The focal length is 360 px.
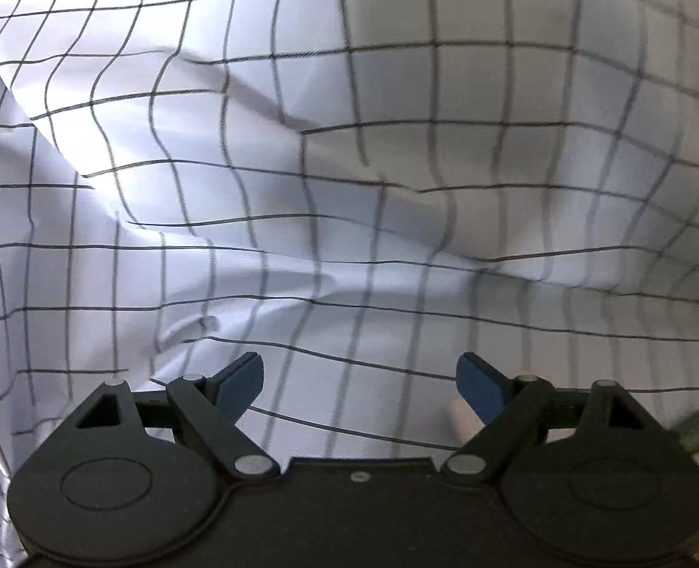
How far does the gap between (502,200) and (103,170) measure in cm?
22.8

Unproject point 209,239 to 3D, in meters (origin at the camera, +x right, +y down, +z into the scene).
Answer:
(-0.089, -0.028, 0.215)

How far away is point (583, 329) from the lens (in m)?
0.20

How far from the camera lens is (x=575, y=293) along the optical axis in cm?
21.4

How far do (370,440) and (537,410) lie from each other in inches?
4.69

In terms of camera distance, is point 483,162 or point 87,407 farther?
point 483,162

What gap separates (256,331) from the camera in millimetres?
213

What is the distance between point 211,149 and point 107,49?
9.0 centimetres

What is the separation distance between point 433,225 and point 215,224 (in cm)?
12.7

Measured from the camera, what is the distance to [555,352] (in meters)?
0.19

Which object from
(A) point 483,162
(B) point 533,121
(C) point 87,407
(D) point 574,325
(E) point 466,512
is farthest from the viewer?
(D) point 574,325

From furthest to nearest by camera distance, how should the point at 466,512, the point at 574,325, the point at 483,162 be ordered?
the point at 574,325 > the point at 483,162 > the point at 466,512

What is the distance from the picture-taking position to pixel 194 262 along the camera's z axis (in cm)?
22.1

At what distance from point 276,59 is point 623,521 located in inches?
7.45

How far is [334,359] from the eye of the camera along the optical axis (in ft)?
0.67

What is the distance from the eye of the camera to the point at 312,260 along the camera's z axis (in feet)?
0.75

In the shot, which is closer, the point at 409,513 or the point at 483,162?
the point at 409,513

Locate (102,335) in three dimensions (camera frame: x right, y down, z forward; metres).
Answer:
(-0.156, 0.033, 0.188)

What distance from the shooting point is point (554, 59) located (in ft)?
0.40

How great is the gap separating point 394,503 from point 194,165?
17.3 centimetres

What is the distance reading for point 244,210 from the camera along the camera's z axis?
193 millimetres

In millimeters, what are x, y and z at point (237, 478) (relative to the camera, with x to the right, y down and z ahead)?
(-20, 35, 56)

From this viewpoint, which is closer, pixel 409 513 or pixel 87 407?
pixel 409 513
